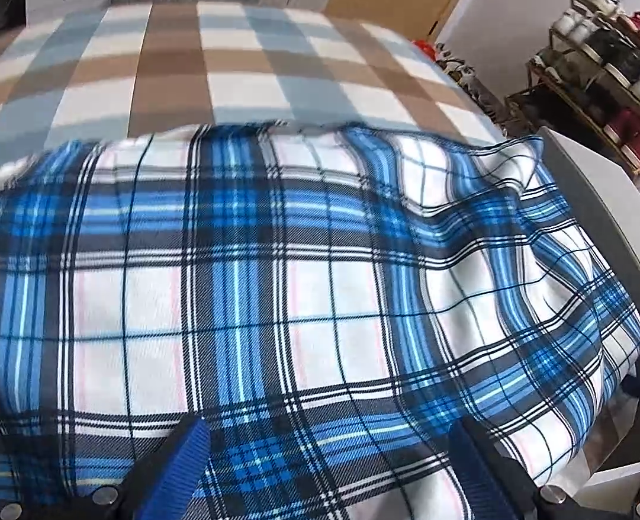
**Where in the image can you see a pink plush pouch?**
no pink plush pouch in this image

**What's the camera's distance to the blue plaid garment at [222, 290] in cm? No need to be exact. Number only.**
12

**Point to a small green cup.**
no small green cup in this image

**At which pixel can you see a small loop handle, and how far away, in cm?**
can't see any small loop handle

